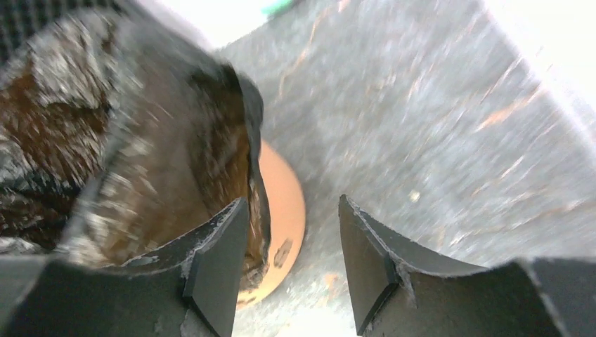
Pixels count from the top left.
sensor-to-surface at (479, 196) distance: 11.5 in.
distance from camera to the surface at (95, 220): 5.4 in.
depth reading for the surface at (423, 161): 12.8 in.
